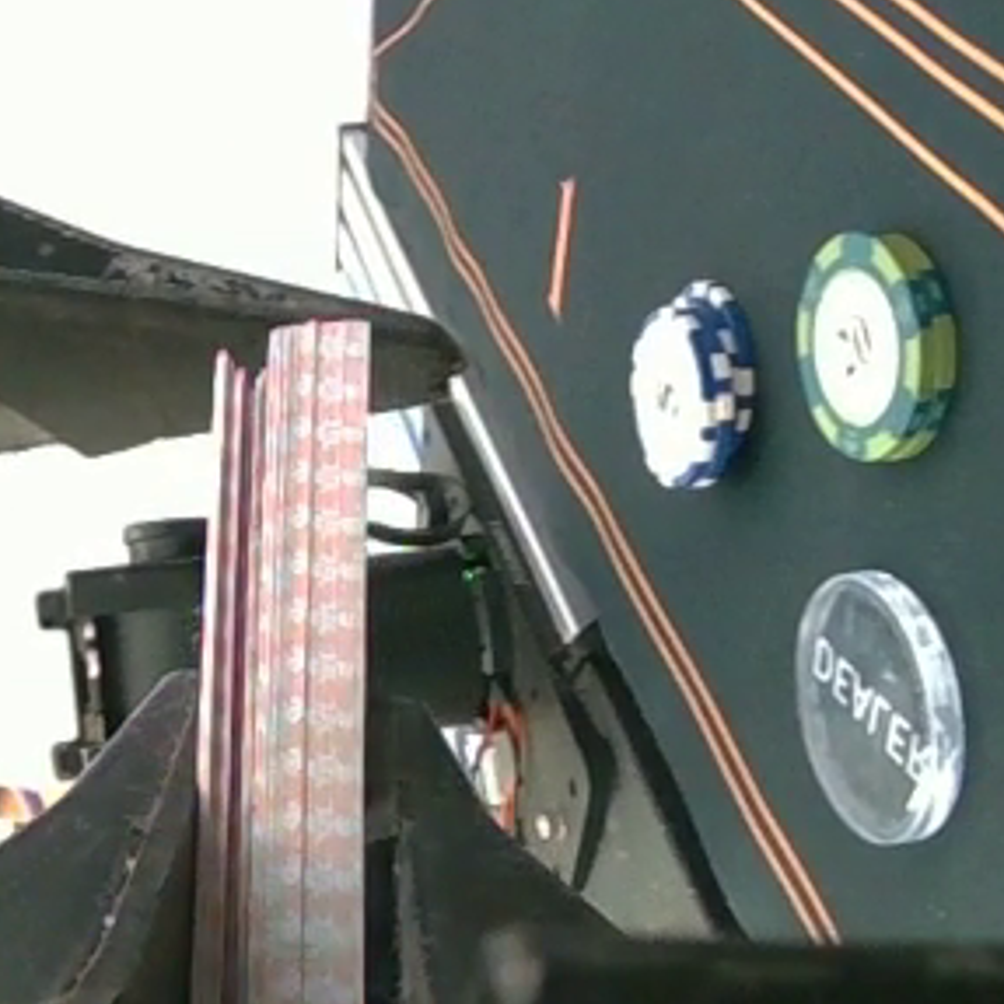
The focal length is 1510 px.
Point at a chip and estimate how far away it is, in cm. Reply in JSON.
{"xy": [872, 313], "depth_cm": 25.6}
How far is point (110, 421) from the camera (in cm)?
19.1
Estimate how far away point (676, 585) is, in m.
0.374
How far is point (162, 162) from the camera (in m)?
0.716
